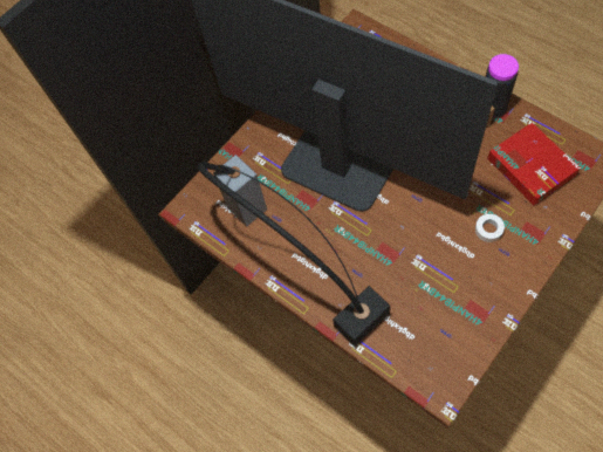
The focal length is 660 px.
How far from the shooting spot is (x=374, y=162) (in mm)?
1429

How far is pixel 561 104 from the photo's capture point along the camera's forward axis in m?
2.25

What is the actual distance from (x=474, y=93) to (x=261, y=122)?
618mm

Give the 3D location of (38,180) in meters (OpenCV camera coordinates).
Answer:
(-0.902, -0.154, 2.311)

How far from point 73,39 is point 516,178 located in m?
0.89

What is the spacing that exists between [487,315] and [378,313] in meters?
0.22

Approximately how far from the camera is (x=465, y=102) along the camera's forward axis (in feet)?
3.41

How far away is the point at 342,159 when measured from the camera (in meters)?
1.35

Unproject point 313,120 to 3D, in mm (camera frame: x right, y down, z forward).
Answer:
(24, -213, 1338)

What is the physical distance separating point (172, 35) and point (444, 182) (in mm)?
615

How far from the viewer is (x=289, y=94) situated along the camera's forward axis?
1.30m

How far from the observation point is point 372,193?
1395mm

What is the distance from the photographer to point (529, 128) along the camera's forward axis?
1.40 m

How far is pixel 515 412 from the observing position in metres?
1.82

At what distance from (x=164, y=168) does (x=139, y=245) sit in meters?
0.65

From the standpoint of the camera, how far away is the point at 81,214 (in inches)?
87.98

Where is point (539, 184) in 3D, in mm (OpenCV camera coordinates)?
(487, -85, 1342)
